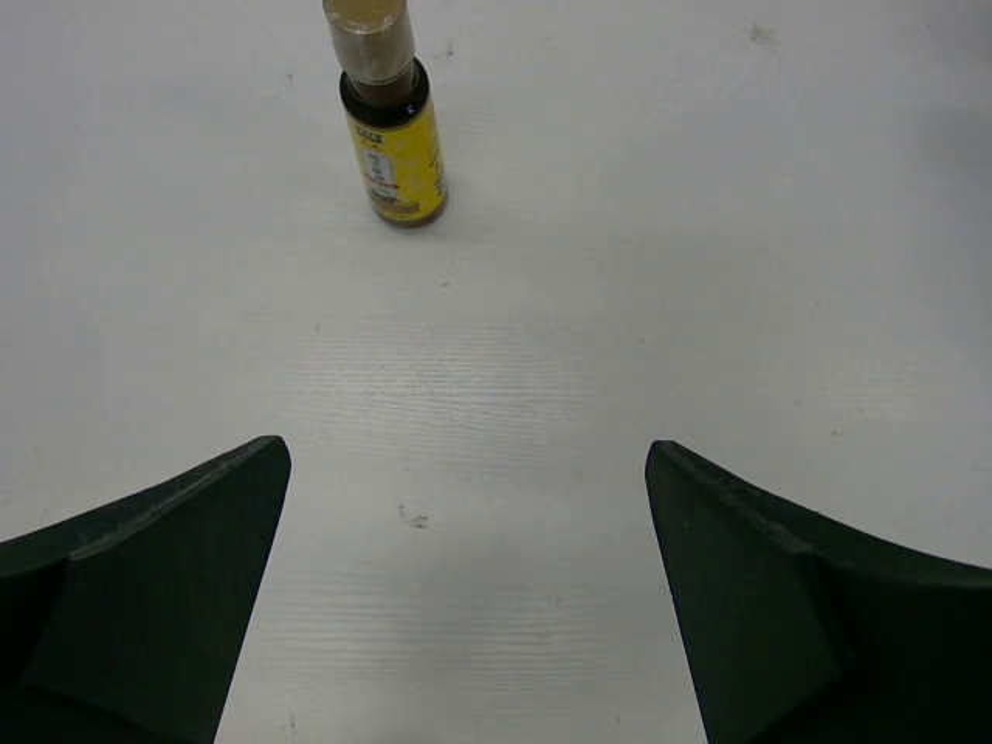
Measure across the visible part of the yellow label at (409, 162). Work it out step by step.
Real span ≈ 3.8 cm
Edges: (362, 173), (441, 156)
Apparent span = √((441 - 362)² + (173 - 156)²) = 81 px
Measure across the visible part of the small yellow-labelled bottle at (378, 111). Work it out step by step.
Real span ≈ 3.4 cm
Edges: (348, 117), (432, 101)
Apparent span = √((432 - 348)² + (117 - 101)²) = 86 px
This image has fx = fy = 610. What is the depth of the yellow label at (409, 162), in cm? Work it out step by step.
Distance = focal length × real span / apparent span = 610 × 3.8 / 81 = 28.6 cm
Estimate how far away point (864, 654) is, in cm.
6.5
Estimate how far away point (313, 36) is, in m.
0.357
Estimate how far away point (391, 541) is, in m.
0.315
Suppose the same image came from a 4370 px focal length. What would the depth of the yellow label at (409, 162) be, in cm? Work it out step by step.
Distance = focal length × real span / apparent span = 4370 × 3.8 / 81 = 205.0 cm
